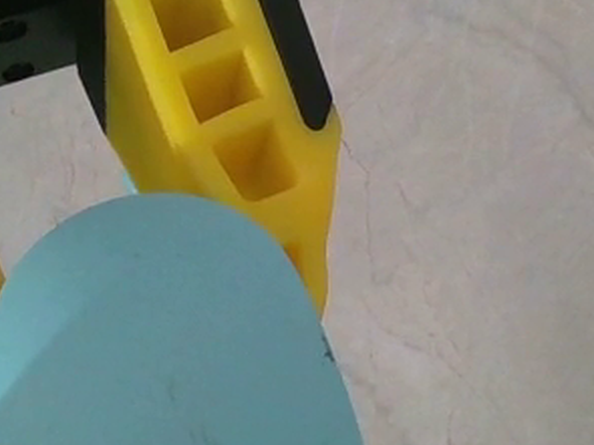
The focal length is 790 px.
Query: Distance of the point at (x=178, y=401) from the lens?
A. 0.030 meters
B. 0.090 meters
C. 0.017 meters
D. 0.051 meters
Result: B
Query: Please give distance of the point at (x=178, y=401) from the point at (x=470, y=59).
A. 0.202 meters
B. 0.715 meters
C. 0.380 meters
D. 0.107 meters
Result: C
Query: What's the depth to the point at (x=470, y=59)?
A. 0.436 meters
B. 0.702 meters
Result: A
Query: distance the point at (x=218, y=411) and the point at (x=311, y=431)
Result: 0.011 meters
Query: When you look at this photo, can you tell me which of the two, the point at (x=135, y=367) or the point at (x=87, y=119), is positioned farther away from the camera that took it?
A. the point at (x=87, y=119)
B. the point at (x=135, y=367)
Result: A
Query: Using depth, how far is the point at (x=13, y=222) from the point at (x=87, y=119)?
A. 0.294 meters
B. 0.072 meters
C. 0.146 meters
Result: B
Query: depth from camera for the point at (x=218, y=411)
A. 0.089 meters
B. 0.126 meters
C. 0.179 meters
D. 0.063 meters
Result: A
